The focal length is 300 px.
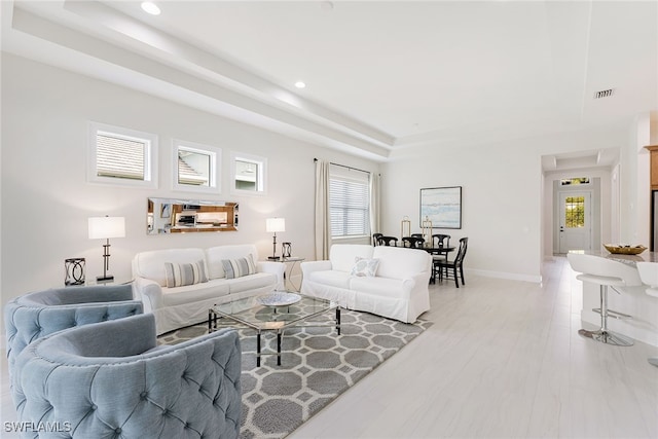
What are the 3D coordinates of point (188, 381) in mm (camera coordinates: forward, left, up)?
(1207, 563, -652)

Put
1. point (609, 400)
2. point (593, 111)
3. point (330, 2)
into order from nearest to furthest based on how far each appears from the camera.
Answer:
1. point (609, 400)
2. point (330, 2)
3. point (593, 111)

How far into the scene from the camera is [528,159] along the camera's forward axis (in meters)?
6.45

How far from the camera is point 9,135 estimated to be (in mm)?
3088

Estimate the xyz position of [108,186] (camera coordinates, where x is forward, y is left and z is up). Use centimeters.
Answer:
(377, 276, 41)

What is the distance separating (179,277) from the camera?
3846 mm

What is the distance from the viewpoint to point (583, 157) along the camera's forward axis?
7.28m

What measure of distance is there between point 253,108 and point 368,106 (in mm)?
2013

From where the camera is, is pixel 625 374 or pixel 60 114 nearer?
pixel 625 374

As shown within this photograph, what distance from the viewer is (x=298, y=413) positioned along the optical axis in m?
2.09

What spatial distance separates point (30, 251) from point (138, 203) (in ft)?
3.87

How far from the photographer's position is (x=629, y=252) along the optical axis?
11.5 feet

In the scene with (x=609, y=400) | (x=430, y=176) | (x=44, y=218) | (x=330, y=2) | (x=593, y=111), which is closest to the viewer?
(x=609, y=400)

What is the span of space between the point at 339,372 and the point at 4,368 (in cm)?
294

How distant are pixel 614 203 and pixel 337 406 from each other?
27.0ft

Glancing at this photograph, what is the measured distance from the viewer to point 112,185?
3799 millimetres

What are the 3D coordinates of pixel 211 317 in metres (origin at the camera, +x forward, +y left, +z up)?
(3.36, 1.31, -1.09)

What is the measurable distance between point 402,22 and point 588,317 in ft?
14.0

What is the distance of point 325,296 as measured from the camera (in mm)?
4629

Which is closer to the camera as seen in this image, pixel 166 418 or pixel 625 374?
pixel 166 418

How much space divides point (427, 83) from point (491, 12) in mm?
1526

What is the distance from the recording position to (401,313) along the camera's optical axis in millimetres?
3820

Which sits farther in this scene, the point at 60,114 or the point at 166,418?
the point at 60,114
